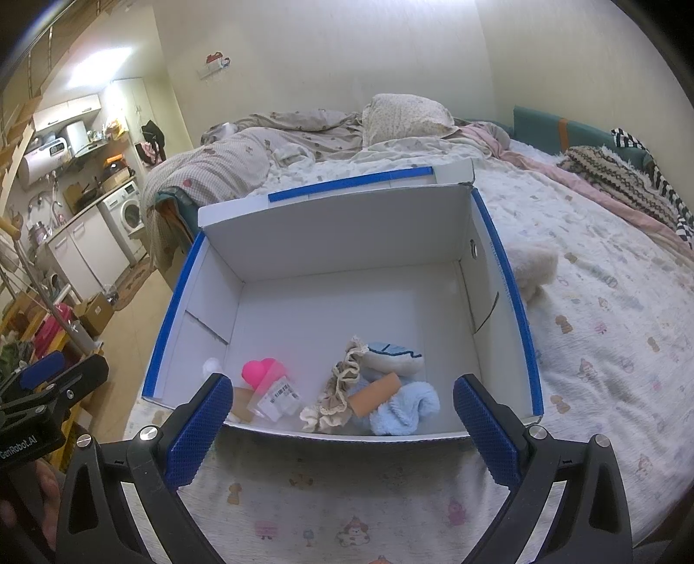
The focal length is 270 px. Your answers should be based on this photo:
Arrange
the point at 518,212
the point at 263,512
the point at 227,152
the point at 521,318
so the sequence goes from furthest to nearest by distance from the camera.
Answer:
the point at 227,152, the point at 518,212, the point at 263,512, the point at 521,318

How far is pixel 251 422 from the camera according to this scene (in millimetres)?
271

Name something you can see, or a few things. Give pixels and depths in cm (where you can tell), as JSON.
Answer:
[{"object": "beige lace cloth", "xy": [343, 382]}, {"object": "blue-white plush", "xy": [395, 358], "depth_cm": 24.1}, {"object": "tan roll", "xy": [375, 393], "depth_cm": 22.8}, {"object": "pink toy", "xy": [258, 372], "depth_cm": 27.3}, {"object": "box", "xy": [361, 311], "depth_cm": 32.5}, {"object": "light blue fluffy cloth", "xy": [404, 410], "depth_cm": 20.2}]

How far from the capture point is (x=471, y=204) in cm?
23.8

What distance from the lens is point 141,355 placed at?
1.110 metres

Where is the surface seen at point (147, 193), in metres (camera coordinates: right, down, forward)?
(-0.672, -0.364, 0.670)

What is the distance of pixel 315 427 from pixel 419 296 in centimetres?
19.3

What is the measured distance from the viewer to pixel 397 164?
776 millimetres

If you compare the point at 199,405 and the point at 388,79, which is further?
the point at 388,79

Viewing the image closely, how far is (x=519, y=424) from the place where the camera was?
0.066 m

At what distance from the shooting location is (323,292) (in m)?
0.354

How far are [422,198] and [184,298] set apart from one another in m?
0.284

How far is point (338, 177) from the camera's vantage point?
801mm

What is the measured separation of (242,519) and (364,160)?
3.493 feet

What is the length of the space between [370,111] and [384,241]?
1.043m

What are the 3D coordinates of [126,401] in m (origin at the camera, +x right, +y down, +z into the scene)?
(-1.056, 0.485, 0.896)

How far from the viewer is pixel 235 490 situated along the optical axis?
21.1 cm
